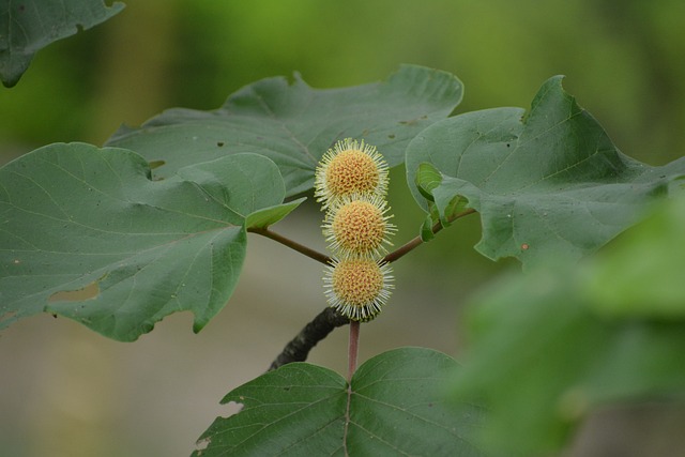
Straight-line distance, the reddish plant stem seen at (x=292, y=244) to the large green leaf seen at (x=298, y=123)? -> 4 in
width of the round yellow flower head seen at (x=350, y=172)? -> 1 in
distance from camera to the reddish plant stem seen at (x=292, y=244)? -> 15 in
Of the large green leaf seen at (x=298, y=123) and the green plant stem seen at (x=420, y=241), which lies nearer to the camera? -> The green plant stem
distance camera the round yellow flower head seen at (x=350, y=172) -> 16 in
